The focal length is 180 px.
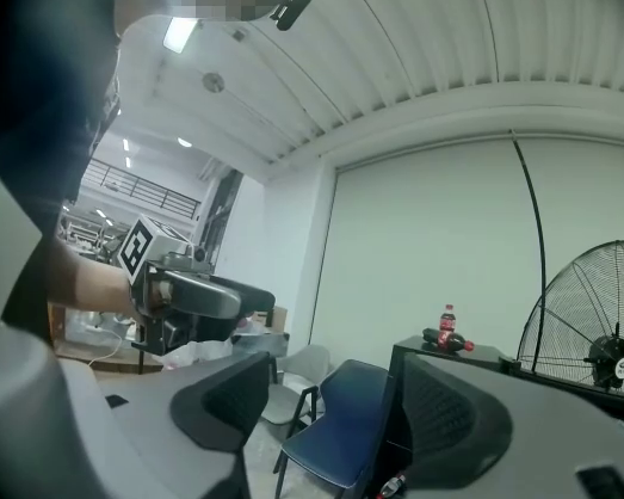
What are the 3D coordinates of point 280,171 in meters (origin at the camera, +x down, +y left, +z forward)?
(-1.058, 0.431, 2.380)

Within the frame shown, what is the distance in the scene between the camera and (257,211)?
2.565 meters

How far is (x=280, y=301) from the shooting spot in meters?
1.654

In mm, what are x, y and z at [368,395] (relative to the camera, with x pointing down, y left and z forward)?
(767, -277, 742)

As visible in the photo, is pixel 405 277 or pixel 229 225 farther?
pixel 229 225

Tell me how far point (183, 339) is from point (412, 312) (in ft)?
4.110

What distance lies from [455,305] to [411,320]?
0.312 m

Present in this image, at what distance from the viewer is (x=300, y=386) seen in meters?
1.224

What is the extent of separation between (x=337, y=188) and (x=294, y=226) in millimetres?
621

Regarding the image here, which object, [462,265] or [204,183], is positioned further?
[204,183]

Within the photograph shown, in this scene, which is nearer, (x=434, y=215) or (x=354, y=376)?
(x=354, y=376)

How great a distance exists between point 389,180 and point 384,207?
26.8 cm

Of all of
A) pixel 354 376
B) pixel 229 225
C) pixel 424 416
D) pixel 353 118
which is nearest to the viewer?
pixel 424 416

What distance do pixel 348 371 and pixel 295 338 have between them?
68.3 cm

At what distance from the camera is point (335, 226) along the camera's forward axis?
175.4cm

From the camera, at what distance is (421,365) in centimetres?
6.4

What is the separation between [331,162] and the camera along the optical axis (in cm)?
189.9

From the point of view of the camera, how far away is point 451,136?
44.06 inches

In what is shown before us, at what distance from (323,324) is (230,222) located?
2.603 metres

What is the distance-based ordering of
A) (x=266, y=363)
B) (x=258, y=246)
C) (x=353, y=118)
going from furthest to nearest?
1. (x=258, y=246)
2. (x=353, y=118)
3. (x=266, y=363)

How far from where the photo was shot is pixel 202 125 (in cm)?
181.5

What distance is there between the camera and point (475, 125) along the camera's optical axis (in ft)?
3.044

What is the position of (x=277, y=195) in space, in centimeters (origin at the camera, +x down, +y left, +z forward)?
(-69.7, 44.9, 229.9)
